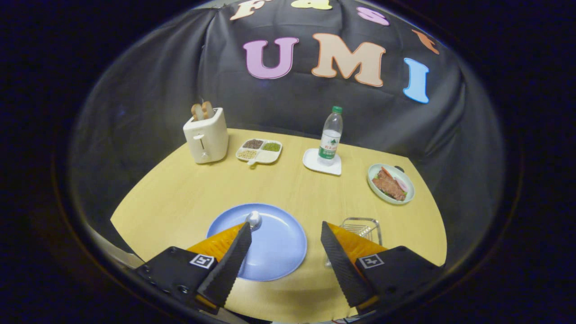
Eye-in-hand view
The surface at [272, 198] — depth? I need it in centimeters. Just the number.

38.5

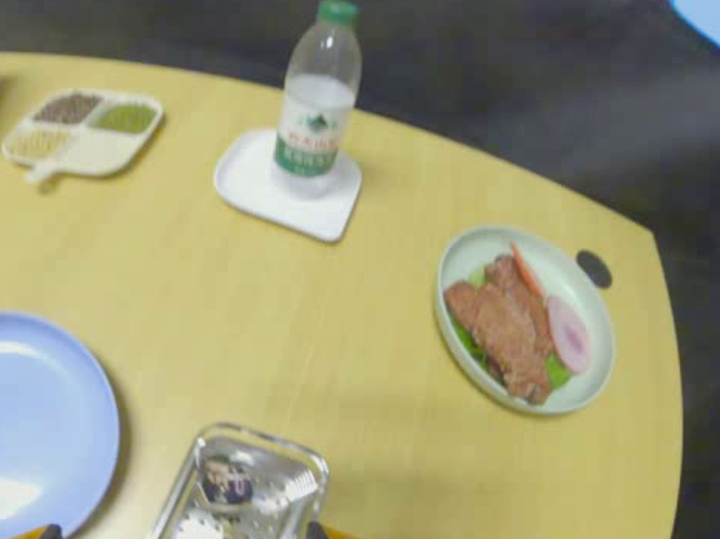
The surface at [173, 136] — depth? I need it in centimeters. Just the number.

52.7

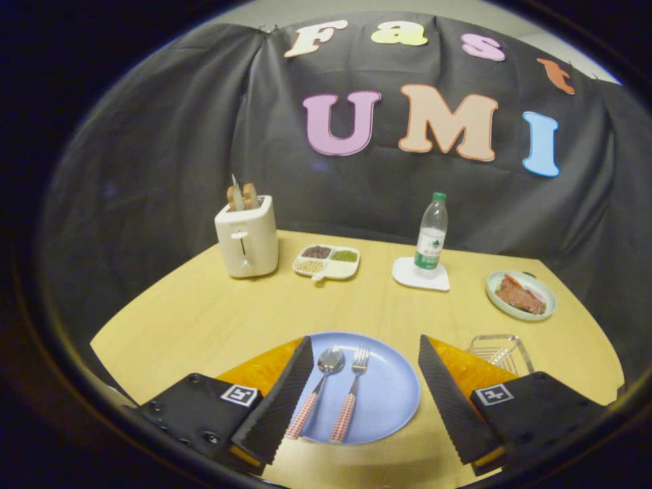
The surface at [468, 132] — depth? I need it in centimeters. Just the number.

52.2

